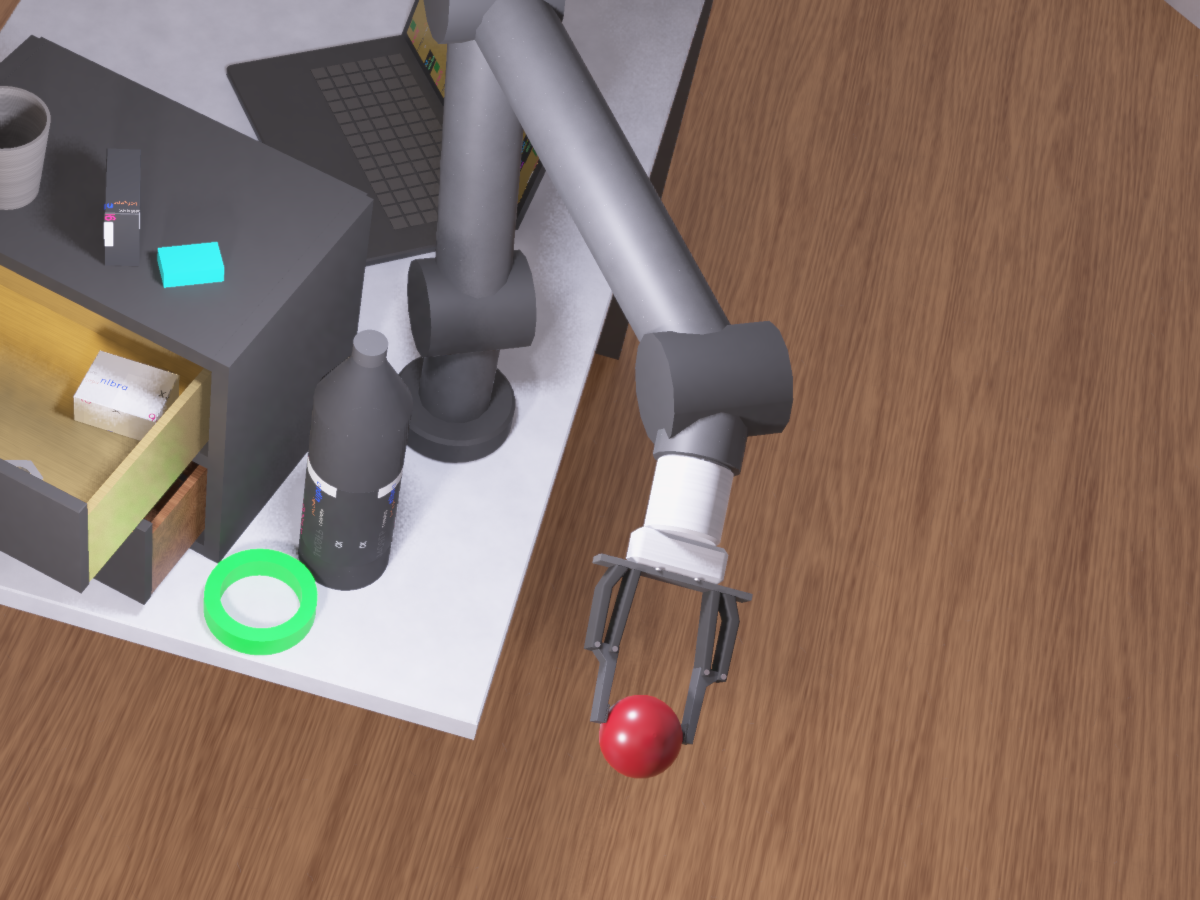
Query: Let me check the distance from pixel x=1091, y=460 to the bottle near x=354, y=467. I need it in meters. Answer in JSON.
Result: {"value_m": 1.71}
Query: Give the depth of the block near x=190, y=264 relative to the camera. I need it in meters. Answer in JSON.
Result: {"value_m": 1.93}
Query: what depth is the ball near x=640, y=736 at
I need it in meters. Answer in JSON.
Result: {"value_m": 1.73}
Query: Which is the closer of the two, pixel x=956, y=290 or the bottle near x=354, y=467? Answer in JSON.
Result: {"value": "bottle near x=354, y=467"}
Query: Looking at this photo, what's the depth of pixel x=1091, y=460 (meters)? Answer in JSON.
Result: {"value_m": 3.37}
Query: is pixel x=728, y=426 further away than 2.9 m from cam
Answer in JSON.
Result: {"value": false}
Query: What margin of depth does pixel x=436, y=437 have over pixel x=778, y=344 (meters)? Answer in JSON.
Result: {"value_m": 0.40}
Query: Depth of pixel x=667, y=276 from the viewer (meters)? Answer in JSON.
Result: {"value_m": 1.82}
